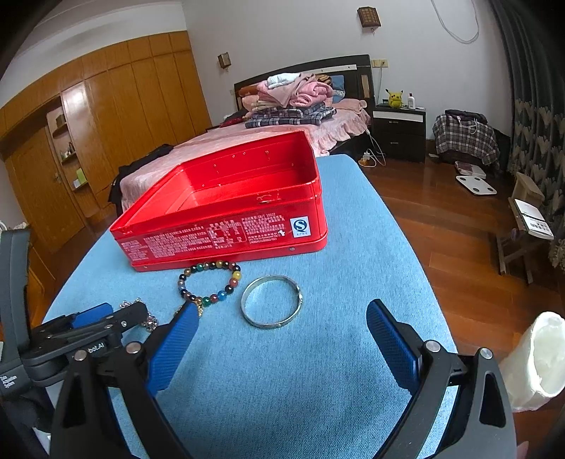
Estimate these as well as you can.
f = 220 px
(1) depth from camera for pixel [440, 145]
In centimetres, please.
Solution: Close to 137.2 cm.
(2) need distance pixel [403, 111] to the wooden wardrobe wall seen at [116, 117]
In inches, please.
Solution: roughly 133.8 in
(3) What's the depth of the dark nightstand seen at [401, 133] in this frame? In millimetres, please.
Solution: It's roughly 1469 mm from the lens.
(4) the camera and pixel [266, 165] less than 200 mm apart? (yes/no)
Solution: no
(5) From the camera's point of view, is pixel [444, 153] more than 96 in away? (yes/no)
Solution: no
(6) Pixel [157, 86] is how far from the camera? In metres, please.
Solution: Somewhere near 2.252 m.
